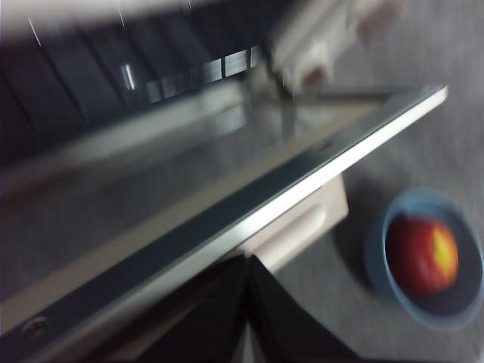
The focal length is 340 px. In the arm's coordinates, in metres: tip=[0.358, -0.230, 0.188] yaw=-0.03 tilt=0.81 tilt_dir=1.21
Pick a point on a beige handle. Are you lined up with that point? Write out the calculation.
Beige handle: pixel (302, 226)
Where the gripper would land if it went straight down: (179, 298)
Offset right in the image ≈ 0.028 m
Offset up in the image ≈ 0.020 m
Image right, in the arm's axes = (cos(yaw), sin(yaw)) = (cos(-0.03), sin(-0.03)) = (1.000, -0.030)
Image up, in the arm's axes = (-sin(yaw), cos(yaw)) = (0.030, 1.000)
Move = offset right · image right + offset up · image up = 0.028 · (1.000, -0.030) + 0.020 · (0.030, 1.000) = (0.029, 0.019) m
New position = tip + move = (0.358, -0.230) + (0.029, 0.019) = (0.387, -0.211) m
Distance to move = √(0.029² + 0.019²) = 0.035 m
Lined up (within 0.02 m)? 0.035 ≥ 0.02, so no
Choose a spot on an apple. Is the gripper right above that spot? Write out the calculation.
Apple: pixel (423, 252)
Where the gripper would land if it went straight down: (179, 298)
Offset right in the image ≈ 0.202 m
Offset up in the image ≈ 0.039 m
Image right, in the arm's axes = (cos(yaw), sin(yaw)) = (cos(-0.03), sin(-0.03)) = (1.000, -0.030)
Image up, in the arm's axes = (-sin(yaw), cos(yaw)) = (0.030, 1.000)
Move = offset right · image right + offset up · image up = 0.202 · (1.000, -0.030) + 0.039 · (0.030, 1.000) = (0.203, 0.033) m
New position = tip + move = (0.358, -0.230) + (0.203, 0.033) = (0.561, -0.197) m
Distance to move = √(0.203² + 0.033²) = 0.206 m
Lined up (within 0.02 m)? 0.206 ≥ 0.02, so no
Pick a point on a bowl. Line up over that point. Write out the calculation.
Bowl: pixel (378, 265)
Where the gripper would land if it went straight down: (179, 298)
Offset right in the image ≈ 0.176 m
Offset up in the image ≈ 0.030 m
Image right, in the arm's axes = (cos(yaw), sin(yaw)) = (cos(-0.03), sin(-0.03)) = (1.000, -0.030)
Image up, in the arm's axes = (-sin(yaw), cos(yaw)) = (0.030, 1.000)
Move = offset right · image right + offset up · image up = 0.176 · (1.000, -0.030) + 0.030 · (0.030, 1.000) = (0.177, 0.025) m
New position = tip + move = (0.358, -0.230) + (0.177, 0.025) = (0.535, -0.205) m
Distance to move = √(0.177² + 0.025²) = 0.179 m
Lined up already (within 0.02 m)? 0.179 ≥ 0.02, so no
